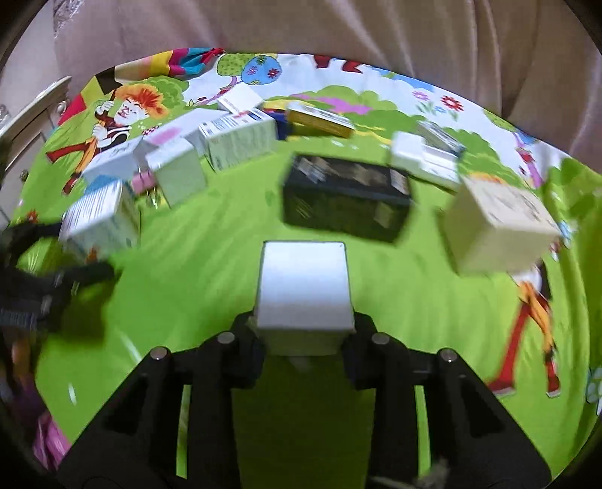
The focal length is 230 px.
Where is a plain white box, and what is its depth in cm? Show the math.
Pixel: (304, 285)
Endpoints: (255, 300), (351, 301)
Apparent size = √((351 − 255)² + (301 − 300)²) = 96 px
Actual size ≈ 3.5 cm
Distance = focal length × actual size / apparent size = 230 × 3.5 / 96 = 8.4 cm
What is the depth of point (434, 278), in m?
0.137
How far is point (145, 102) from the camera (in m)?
0.314
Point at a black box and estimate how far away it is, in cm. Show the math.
Pixel: (346, 203)
Endpoints: (283, 186), (410, 208)
Apparent size = √((410 − 283)² + (208 − 186)²) = 129 px
Actual size ≈ 7.7 cm
Distance = focal length × actual size / apparent size = 230 × 7.7 / 129 = 13.7 cm
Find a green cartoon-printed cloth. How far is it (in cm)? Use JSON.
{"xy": [211, 285], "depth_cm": 13.3}
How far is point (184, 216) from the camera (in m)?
0.170
